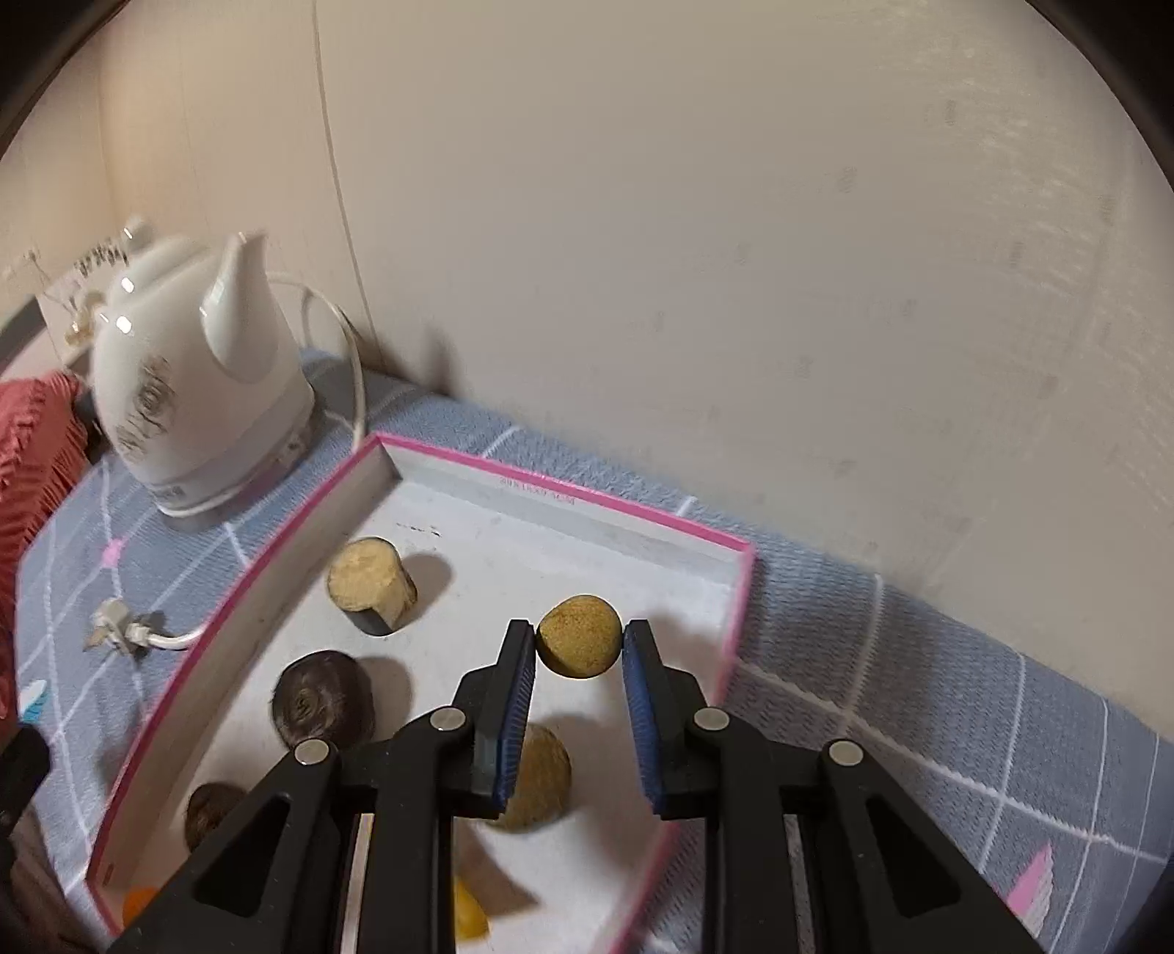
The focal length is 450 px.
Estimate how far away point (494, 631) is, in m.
0.18
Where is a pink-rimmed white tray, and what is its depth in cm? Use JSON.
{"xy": [495, 544], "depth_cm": 20.6}
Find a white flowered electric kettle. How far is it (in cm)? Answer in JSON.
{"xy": [202, 389], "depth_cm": 17.8}
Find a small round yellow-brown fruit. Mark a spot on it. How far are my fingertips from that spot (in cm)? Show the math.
Where the fingertips would meet: pixel (582, 636), depth: about 12.9 cm
Small round yellow-brown fruit: pixel (580, 634), depth: about 12.1 cm
Forward = object depth - fingertip depth = 12.1 - 12.9 = -0.8 cm
Right of the fingertips: about -0.1 cm
Down from the fingertips: about -0.3 cm
Total distance = sqrt(forward^2 + right^2 + down^2) = sqrt((-0.8)^2 + (-0.1)^2 + (-0.3)^2) = 0.9 cm
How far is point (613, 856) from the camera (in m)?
0.12
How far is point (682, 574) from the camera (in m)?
0.19
